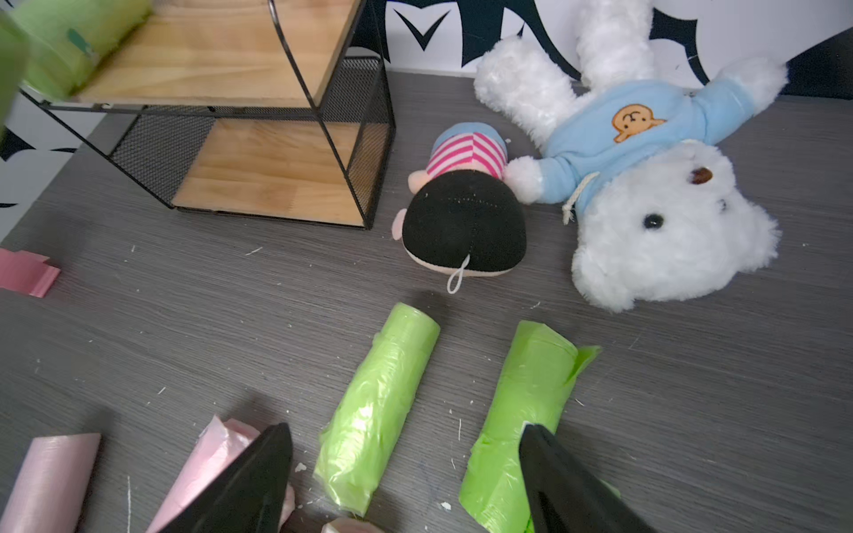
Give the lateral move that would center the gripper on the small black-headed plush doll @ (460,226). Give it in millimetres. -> 39 mm to the right.
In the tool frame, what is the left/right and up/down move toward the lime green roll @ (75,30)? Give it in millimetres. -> 284 mm to the left / 144 mm up.
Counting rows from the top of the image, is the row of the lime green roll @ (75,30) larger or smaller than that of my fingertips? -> Smaller.
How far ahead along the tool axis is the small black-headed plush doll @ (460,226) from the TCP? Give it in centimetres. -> 17.5 cm.
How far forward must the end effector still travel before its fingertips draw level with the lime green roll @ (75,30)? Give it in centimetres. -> 24.3 cm.
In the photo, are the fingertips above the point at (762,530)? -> Yes.
